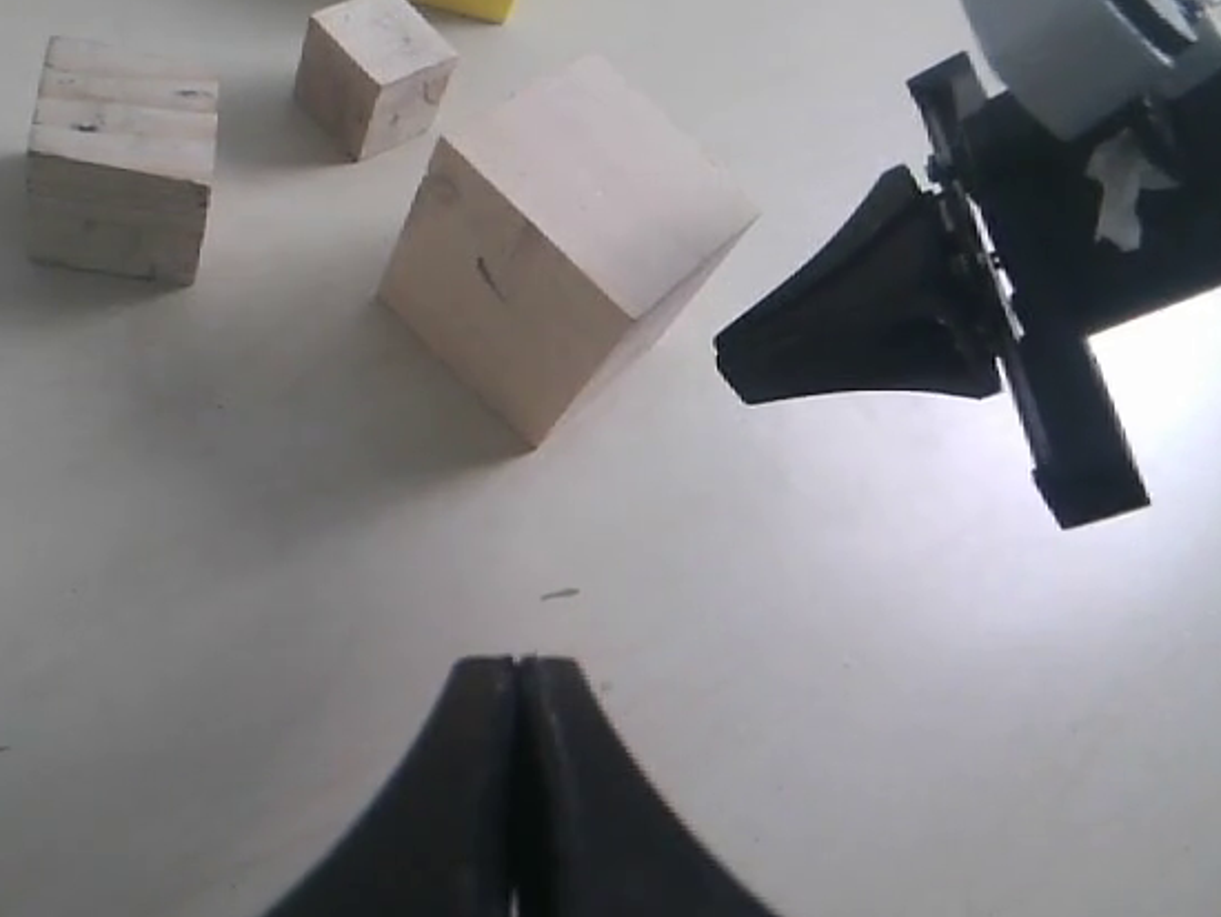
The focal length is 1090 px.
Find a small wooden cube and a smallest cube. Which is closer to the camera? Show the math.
Small wooden cube: at (127, 121), depth ≈ 32.8 cm
Smallest cube: at (374, 74), depth ≈ 38.3 cm
Comparison: 32.8 < 38.3
Closer to the camera: small wooden cube
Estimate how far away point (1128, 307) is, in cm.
25.5
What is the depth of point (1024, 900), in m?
0.357
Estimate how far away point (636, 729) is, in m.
0.338
